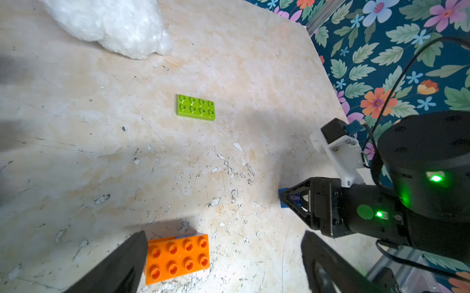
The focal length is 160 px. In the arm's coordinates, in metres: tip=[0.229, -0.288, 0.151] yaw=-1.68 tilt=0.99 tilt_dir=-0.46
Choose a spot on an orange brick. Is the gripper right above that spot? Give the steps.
Orange brick: pixel (177, 255)
Where the gripper would land: (176, 234)
Error right in the image ≈ -0.003 m
Error up in the image ≈ -0.017 m
Image right, in the arm's axes = (cos(yaw), sin(yaw)) = (cos(-1.68), sin(-1.68)) = (-0.109, -0.994)
Image up, in the arm's axes = (-sin(yaw), cos(yaw)) = (0.994, -0.109)
Move = error right · image right + error up · image up = -0.003 · (-0.109, -0.994) + (-0.017) · (0.994, -0.109) = (-0.017, 0.005) m
Goal = tip + move = (0.229, -0.288) + (-0.017, 0.005) = (0.212, -0.283) m
Length of the move = √((-0.017)² + 0.005²) = 0.018 m
Lined up (within 0.02 m)? 0.018 < 0.02, so yes
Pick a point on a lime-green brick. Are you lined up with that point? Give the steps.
Lime-green brick: pixel (193, 108)
Where the gripper would land: (176, 234)
Error right in the image ≈ 0.002 m
Error up in the image ≈ 0.172 m
Image right, in the arm's axes = (cos(yaw), sin(yaw)) = (cos(-1.68), sin(-1.68)) = (-0.109, -0.994)
Image up, in the arm's axes = (-sin(yaw), cos(yaw)) = (0.994, -0.109)
Move = error right · image right + error up · image up = 0.002 · (-0.109, -0.994) + 0.172 · (0.994, -0.109) = (0.171, -0.021) m
Goal = tip + move = (0.229, -0.288) + (0.171, -0.021) = (0.400, -0.309) m
Length of the move = √(0.171² + (-0.021)²) = 0.172 m
Lined up (within 0.02 m)? 0.172 ≥ 0.02, so no
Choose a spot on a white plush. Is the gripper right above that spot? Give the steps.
White plush: pixel (124, 23)
Where the gripper would land: (176, 234)
Error right in the image ≈ -0.100 m
Error up in the image ≈ 0.207 m
Image right, in the arm's axes = (cos(yaw), sin(yaw)) = (cos(-1.68), sin(-1.68)) = (-0.109, -0.994)
Image up, in the arm's axes = (-sin(yaw), cos(yaw)) = (0.994, -0.109)
Move = error right · image right + error up · image up = -0.100 · (-0.109, -0.994) + 0.207 · (0.994, -0.109) = (0.217, 0.077) m
Goal = tip + move = (0.229, -0.288) + (0.217, 0.077) = (0.446, -0.211) m
Length of the move = √(0.217² + 0.077²) = 0.230 m
Lined up (within 0.02 m)? 0.230 ≥ 0.02, so no
